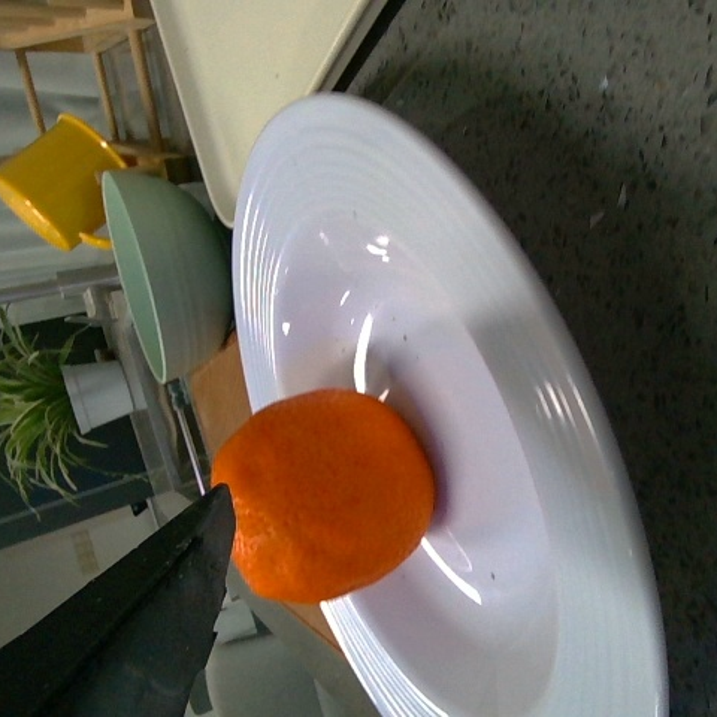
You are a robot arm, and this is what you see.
Prompt: How far forward until the jaws are level with the yellow mug?
Response: 0.339 m

Prompt: Left or right of the claw is the yellow mug?
Response: left

